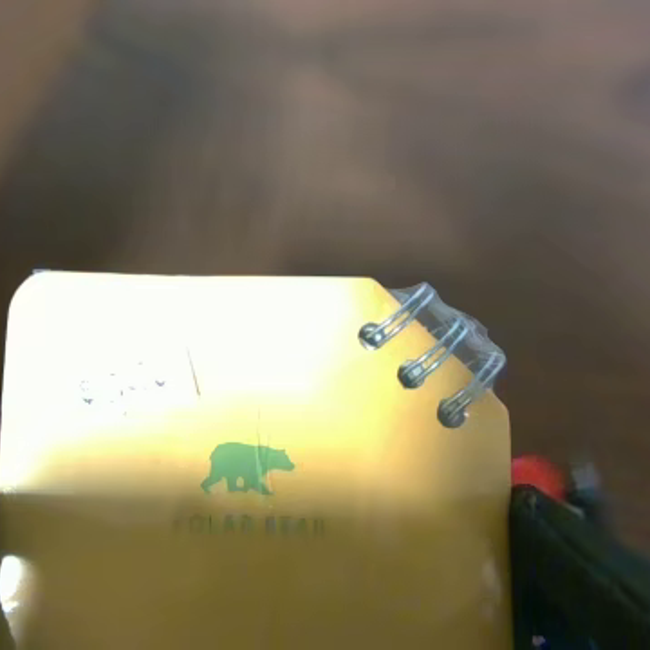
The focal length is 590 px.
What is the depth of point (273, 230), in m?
0.231
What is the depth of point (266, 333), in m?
0.090
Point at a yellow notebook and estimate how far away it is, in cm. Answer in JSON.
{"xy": [253, 448], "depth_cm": 8.5}
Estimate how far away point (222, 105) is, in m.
0.253
